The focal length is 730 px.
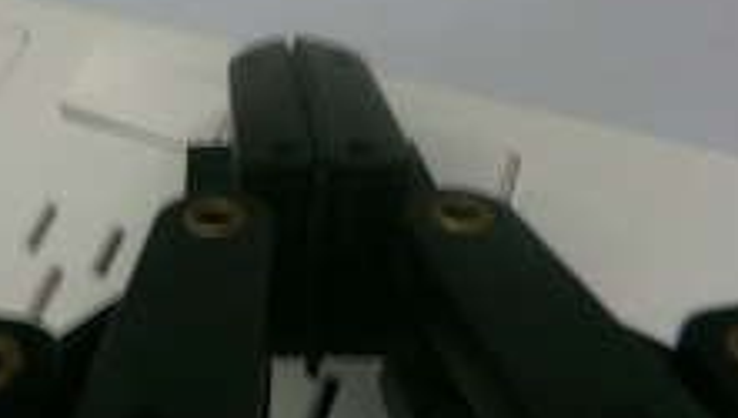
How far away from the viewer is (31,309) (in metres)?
0.10

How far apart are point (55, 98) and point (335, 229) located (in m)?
0.07

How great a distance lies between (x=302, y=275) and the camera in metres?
0.09

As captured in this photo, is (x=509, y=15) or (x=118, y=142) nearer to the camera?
(x=118, y=142)

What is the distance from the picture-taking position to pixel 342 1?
0.514ft

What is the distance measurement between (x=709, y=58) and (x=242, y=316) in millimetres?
116

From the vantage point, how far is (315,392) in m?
0.09

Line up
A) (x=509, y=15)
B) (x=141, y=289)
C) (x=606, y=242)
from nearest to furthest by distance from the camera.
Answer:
(x=141, y=289) < (x=606, y=242) < (x=509, y=15)

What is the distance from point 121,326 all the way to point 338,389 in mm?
34

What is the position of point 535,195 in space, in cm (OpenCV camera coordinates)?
(2.3, -0.2, 10.9)

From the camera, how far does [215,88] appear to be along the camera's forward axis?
11.9 cm

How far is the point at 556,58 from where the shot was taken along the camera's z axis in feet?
0.48

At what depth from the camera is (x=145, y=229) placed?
0.358ft

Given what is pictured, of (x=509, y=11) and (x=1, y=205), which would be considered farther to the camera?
(x=509, y=11)

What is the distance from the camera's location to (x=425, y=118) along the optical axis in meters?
0.12

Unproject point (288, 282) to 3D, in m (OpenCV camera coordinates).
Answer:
(-0.010, 0.009, 0.086)

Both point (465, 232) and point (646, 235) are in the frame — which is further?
point (646, 235)

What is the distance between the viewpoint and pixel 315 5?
15.7 centimetres

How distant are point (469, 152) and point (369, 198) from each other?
3.4cm

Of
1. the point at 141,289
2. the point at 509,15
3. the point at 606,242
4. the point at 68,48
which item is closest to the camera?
the point at 141,289

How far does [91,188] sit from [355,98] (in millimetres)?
48

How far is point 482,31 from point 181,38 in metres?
0.06

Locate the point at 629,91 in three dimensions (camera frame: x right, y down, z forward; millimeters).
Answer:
(47, -22, 143)
